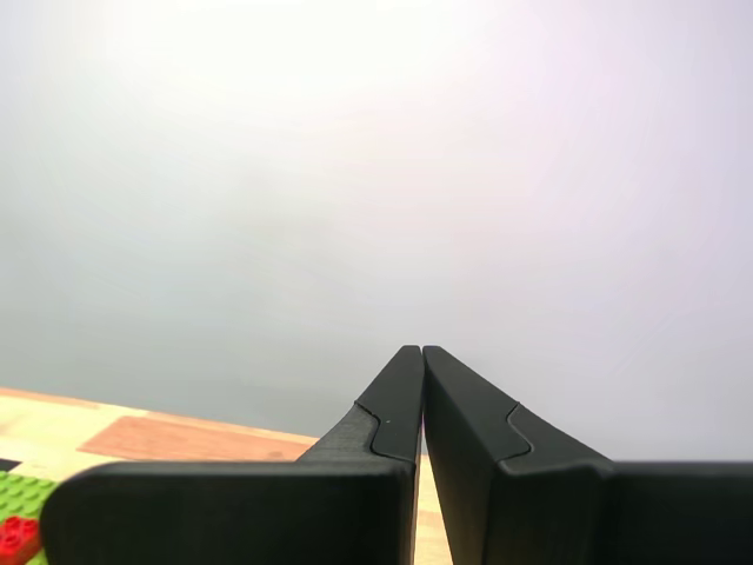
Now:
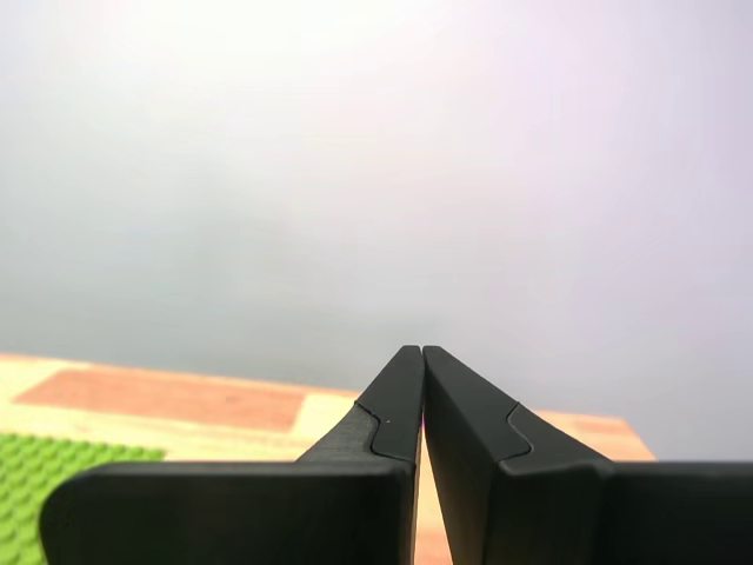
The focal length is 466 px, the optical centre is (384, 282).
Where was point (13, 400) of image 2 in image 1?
[79, 448]
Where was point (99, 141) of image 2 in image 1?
[157, 183]
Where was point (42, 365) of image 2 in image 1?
[105, 411]
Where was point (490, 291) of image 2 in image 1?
[530, 331]
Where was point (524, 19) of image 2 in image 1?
[567, 63]
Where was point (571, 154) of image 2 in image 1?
[615, 196]
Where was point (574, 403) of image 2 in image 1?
[618, 447]
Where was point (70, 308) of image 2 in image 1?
[126, 337]
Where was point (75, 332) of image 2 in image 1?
[131, 360]
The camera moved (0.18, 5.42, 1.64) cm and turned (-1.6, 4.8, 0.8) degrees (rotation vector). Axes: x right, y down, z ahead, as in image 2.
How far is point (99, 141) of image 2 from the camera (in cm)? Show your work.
In image 1: (157, 183)
Lens distortion: small
Without the rotation = (157, 183) rotated by (1.6, -4.8, -0.8) degrees = (103, 168)
Parallax in y = 168 - 141 = 27 px
Pixels from centre = 168 - 282 = -114 px
Depth = (focal length * move down - pixels from centre * move ahead) / parallax = (466 * 5.42 - (-114) * 1.64) / 27 = (2525.72 - (-186.96)) / 27 = 2712.68 / 27 = 100.5 cm
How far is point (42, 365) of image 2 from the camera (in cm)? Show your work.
In image 1: (105, 411)
Lens distortion: small
Without the rotation = (105, 411) rotated by (1.6, -4.8, -0.8) degrees = (53, 408)
Parallax in y = 408 - 365 = 43 px
Pixels from centre = 408 - 282 = 126 px
Depth = (focal length * move down - pixels from centre * move ahead) / parallax = (466 * 5.42 - 126 * 1.64) / 43 = (2525.72 - 206.64) / 43 = 2319.08 / 43 = 53.9 cm
